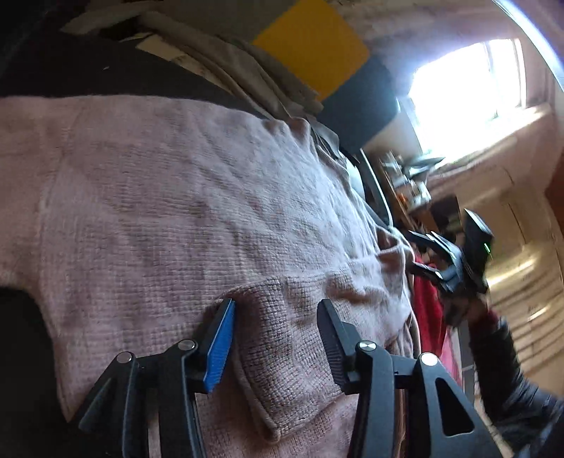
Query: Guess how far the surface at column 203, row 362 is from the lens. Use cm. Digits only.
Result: 6.9
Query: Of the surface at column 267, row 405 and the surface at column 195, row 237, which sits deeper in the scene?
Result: surface at column 195, row 237
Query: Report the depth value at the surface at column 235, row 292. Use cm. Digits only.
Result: 12.1
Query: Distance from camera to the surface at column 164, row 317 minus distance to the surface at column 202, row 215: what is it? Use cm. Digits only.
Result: -4.5
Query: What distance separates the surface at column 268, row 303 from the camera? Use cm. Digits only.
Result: 12.0
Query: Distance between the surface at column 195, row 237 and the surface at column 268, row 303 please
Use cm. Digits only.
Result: 5.9
